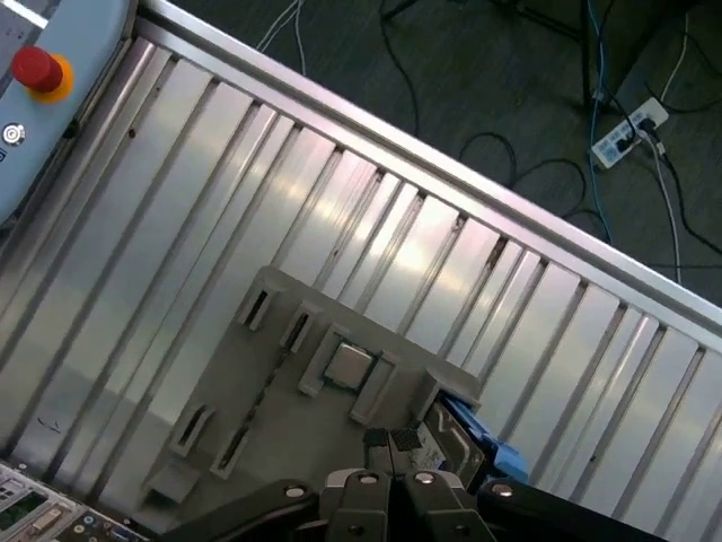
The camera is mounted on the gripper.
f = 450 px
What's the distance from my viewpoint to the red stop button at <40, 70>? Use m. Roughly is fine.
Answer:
The camera is 0.31 m from the red stop button at <40, 70>.
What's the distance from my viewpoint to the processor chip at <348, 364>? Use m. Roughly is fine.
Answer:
The camera is 0.36 m from the processor chip at <348, 364>.
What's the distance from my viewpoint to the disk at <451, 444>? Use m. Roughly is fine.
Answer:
The camera is 0.26 m from the disk at <451, 444>.
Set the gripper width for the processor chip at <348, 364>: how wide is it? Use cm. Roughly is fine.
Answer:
I'd say 3 cm.
